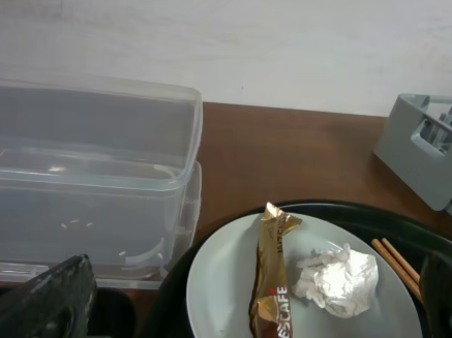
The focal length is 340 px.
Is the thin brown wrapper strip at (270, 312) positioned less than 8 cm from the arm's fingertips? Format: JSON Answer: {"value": false}
